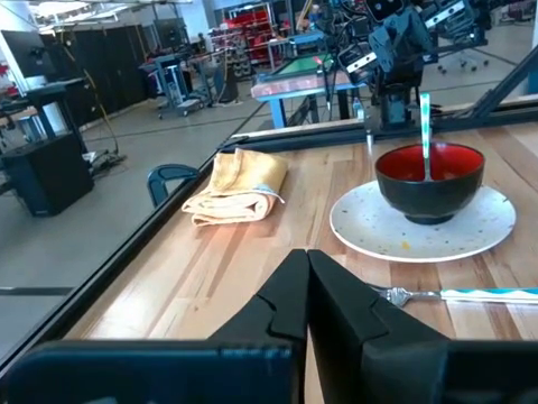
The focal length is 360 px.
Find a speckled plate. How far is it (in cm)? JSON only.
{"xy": [372, 228], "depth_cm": 43.3}
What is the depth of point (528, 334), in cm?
26.5
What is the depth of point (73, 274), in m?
2.234
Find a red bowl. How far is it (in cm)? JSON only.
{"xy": [429, 201], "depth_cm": 37.4}
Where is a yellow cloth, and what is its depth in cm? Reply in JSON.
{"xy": [238, 198], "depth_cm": 49.1}
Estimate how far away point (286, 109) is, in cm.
190.1
